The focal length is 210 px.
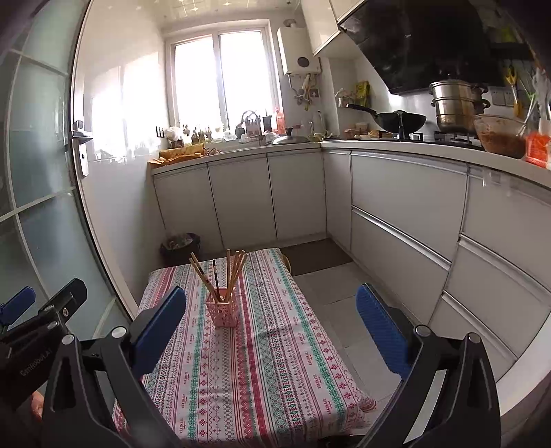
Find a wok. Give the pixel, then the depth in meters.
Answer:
[399,121], 0.788 meters

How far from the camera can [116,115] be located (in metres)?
0.752

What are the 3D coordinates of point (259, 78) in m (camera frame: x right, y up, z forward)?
(-0.122, 1.504, 1.751)

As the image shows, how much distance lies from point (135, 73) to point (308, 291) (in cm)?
178.9

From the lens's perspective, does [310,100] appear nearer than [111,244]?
No

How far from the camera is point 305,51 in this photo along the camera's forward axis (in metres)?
1.445

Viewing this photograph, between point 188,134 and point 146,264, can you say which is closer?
point 146,264

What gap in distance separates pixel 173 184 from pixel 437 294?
1.595 m

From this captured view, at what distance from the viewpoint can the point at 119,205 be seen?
815mm

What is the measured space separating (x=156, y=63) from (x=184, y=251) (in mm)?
1700

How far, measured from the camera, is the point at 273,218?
1560 mm

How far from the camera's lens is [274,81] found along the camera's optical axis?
5.726 ft

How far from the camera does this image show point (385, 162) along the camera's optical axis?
0.805 m

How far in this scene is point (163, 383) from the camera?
38.2 centimetres

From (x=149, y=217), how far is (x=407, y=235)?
1.395 m

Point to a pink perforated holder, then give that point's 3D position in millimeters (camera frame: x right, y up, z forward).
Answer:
(223, 312), at (-138, -240, 564)

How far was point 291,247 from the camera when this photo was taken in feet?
5.522

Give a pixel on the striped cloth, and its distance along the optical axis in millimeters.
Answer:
(262, 365), 447 millimeters

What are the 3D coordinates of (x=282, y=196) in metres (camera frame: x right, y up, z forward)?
(0.076, 0.228, 1.511)

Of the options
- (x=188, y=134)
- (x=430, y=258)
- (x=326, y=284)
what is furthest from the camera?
(x=188, y=134)
